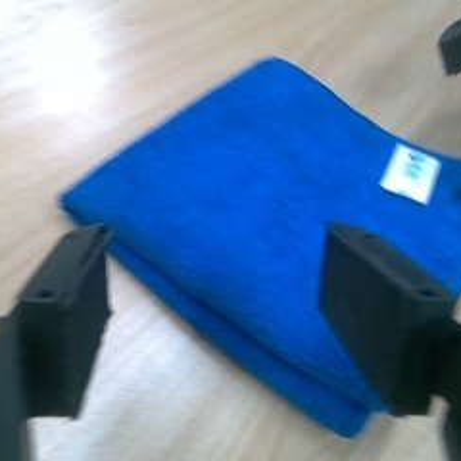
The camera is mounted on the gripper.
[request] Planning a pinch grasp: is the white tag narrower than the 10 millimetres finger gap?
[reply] nope
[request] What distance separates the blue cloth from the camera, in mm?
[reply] 180 millimetres, roughly.
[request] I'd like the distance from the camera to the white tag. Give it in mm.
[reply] About 201 millimetres from the camera.
